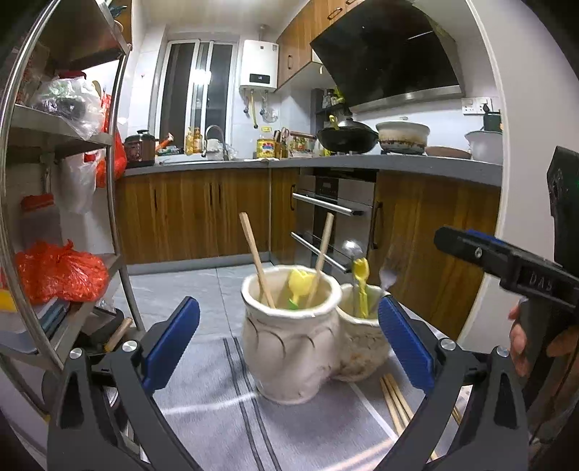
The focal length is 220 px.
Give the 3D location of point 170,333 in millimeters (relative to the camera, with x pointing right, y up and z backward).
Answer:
(-48, -39, -77)

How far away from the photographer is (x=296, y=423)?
0.17 m

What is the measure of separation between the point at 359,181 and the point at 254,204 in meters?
1.01

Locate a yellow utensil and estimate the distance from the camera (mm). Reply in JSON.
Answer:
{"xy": [300, 283], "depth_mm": 210}

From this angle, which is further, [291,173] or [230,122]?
[230,122]

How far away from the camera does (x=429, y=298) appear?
1.545 feet

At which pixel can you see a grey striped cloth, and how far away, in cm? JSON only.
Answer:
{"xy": [216, 416], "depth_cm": 16.5}

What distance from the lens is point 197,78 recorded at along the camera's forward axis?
167.4cm

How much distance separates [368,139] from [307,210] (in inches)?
19.79

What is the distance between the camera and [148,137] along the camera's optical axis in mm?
1292

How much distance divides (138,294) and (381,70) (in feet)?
6.55

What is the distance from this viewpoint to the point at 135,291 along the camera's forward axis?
1.21 metres

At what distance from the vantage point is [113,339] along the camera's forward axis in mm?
546

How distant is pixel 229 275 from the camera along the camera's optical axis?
1.54 metres

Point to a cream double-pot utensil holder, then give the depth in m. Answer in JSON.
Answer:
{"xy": [293, 344], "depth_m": 0.156}

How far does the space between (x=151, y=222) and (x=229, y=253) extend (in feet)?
2.06

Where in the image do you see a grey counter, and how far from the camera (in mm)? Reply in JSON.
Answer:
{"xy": [325, 163], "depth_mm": 843}

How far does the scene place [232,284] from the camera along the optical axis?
1427 mm

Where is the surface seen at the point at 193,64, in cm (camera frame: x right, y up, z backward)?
(-94.2, 175.0, -159.7)

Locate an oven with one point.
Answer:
(333, 217)

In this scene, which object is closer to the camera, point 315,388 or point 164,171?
point 315,388

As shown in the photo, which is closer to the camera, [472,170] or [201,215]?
[472,170]
